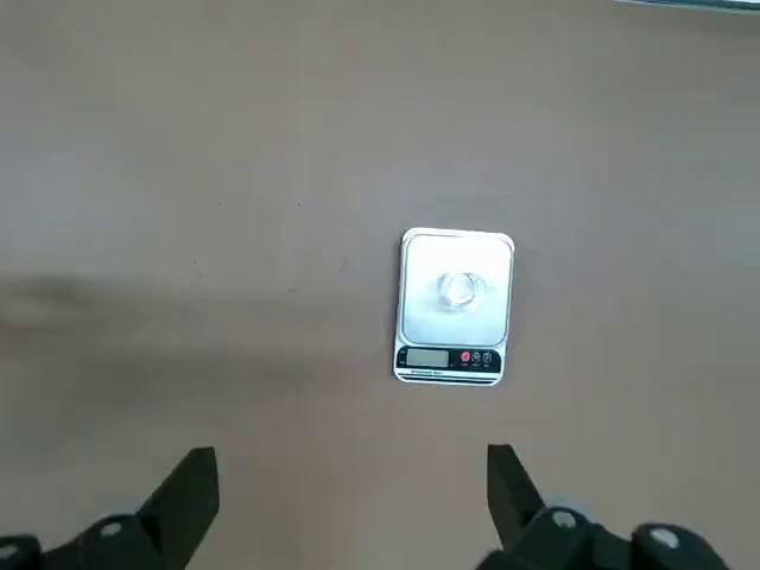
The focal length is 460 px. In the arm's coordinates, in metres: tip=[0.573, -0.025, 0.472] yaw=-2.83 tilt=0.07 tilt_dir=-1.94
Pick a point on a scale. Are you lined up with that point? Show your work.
Scale: pixel (455, 285)
Where the gripper would land: (360, 307)
Gap right in the picture ≈ 0.120 m
Gap up in the picture ≈ 0.030 m
Picture right, in the arm's axes = (cos(yaw), sin(yaw)) = (cos(-2.83), sin(-2.83)) = (-0.952, -0.307)
Picture up, in the arm's axes = (-sin(yaw), cos(yaw)) = (0.307, -0.952)
Move = gap right * picture right + gap up * picture up = 0.120 * (-0.952, -0.307) + 0.030 * (0.307, -0.952) = (-0.105, -0.065) m
Goal = tip + move = (0.573, -0.025) + (-0.105, -0.065) = (0.468, -0.090) m
Length of the move = sqrt((-0.105)^2 + (-0.065)^2) = 0.123 m
Lined up (within 0.02 m)? 0.123 >= 0.02, so no
